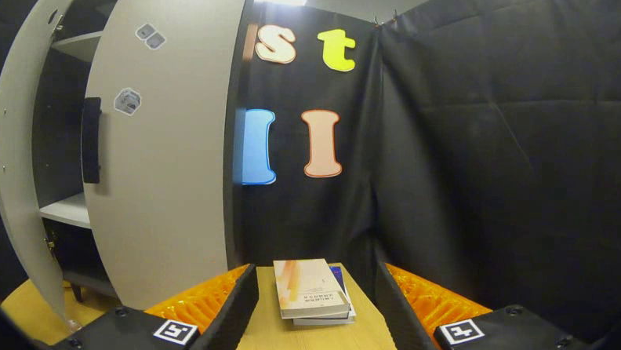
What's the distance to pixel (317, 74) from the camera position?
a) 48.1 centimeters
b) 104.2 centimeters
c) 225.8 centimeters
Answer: b
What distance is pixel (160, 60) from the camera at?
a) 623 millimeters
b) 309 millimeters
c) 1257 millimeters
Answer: b
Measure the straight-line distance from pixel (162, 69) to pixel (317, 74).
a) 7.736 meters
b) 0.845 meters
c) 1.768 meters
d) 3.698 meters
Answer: b
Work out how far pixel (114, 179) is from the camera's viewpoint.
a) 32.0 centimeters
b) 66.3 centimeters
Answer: a
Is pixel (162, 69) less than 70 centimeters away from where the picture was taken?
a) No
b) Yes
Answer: b
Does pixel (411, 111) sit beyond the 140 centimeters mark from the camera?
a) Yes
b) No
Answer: b
